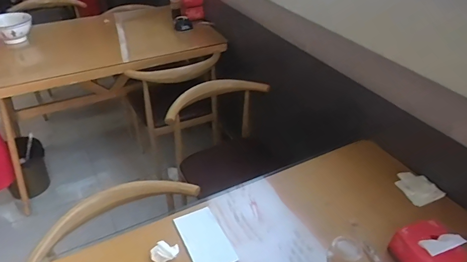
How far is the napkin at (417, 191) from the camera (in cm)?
101.8
